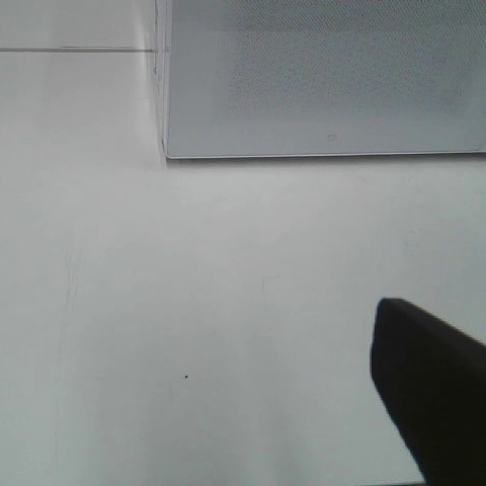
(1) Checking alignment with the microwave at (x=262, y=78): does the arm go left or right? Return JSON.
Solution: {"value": "right"}
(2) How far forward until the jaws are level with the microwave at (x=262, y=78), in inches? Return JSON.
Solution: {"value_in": 14.8}
